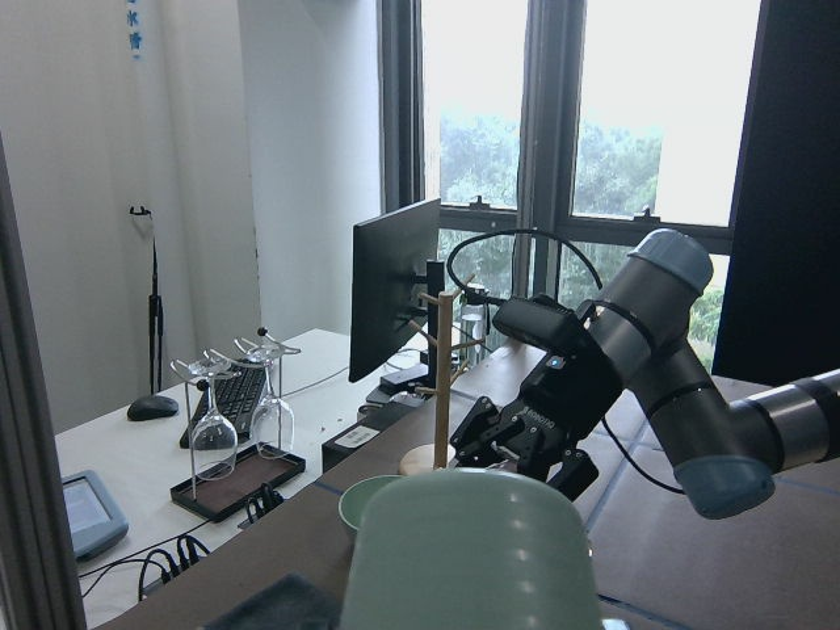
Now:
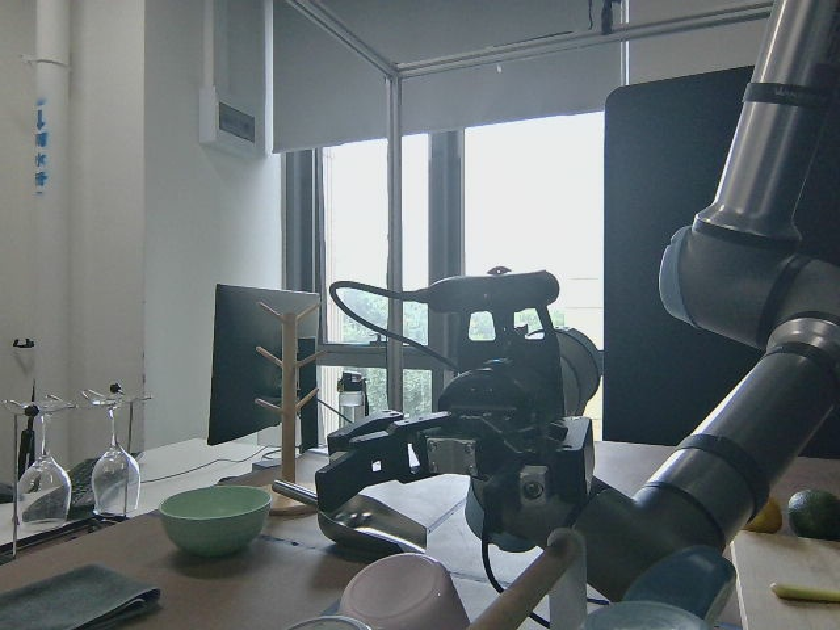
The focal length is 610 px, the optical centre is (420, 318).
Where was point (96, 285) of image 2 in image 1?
[202, 156]
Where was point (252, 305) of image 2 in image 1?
[384, 237]
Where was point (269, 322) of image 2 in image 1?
[399, 249]
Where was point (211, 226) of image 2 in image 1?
[310, 84]
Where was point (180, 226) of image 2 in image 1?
[279, 88]
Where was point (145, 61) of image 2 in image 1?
out of view
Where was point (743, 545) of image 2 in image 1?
out of view
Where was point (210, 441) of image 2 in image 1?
[351, 378]
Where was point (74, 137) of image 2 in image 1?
out of view
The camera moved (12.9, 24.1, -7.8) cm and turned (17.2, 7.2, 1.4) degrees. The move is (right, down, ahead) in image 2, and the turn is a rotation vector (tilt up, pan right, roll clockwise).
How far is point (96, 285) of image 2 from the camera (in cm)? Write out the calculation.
Match in image 1: (202, 156)
Lens distortion: small
Corrected for the turn = (202, 156) rotated by (-17.2, -7.2, -1.4) degrees = (118, 346)
Shift in y = 346 − 285 = 61 px
Pixels from centre = 346 − 318 = 28 px
Depth = (focal length × move down − pixels from centre × move ahead) ÷ shift = (610 × 24.1 − 28 × (-7.8)) ÷ 61 = (14701 − (-218.4)) ÷ 61 = 14919.4 ÷ 61 = 244.6 cm
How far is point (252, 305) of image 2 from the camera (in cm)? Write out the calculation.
Match in image 1: (384, 237)
Lens distortion: small
Corrected for the turn = (384, 237) rotated by (-17.2, -7.2, -1.4) degrees = (305, 424)
Shift in y = 424 − 305 = 119 px
Pixels from centre = 424 − 318 = 106 px
Depth = (focal length × move down − pixels from centre × move ahead) ÷ shift = (610 × 24.1 − 106 × (-7.8)) ÷ 119 = (14701 − (-826.8)) ÷ 119 = 15527.8 ÷ 119 = 130.5 cm
